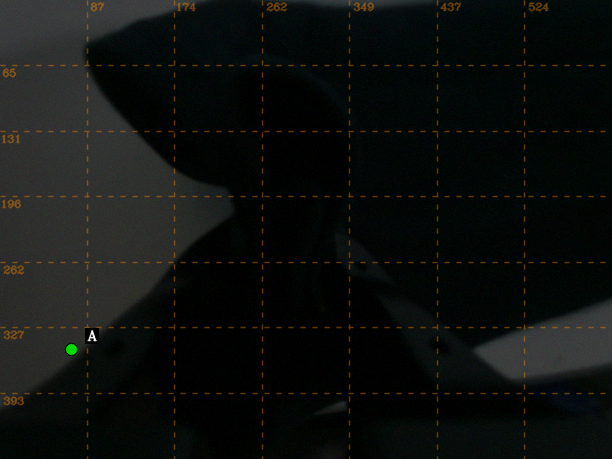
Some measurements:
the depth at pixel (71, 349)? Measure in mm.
136 millimetres
